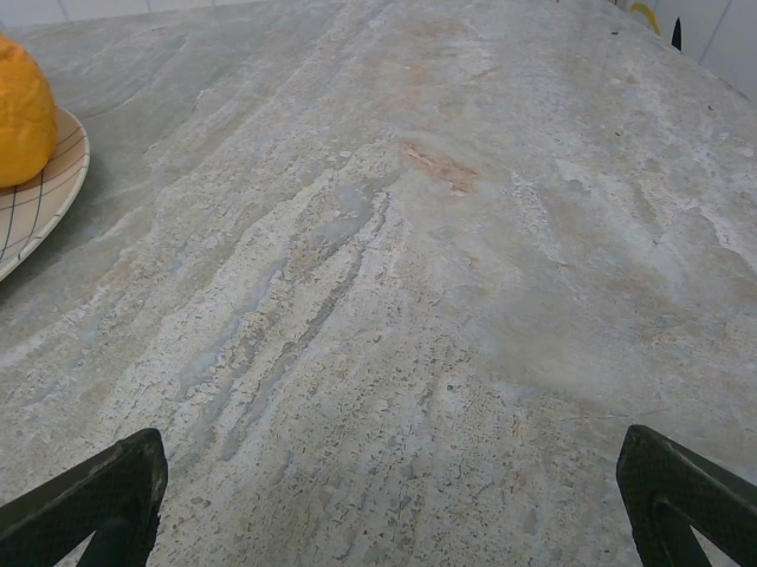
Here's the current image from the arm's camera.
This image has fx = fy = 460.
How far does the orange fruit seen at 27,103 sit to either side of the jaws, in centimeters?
Left by 15.7 centimeters.
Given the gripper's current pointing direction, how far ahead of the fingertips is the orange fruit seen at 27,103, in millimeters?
Approximately 139 millimeters.
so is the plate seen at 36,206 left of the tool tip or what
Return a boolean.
True
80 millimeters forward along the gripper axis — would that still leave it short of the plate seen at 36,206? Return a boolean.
True
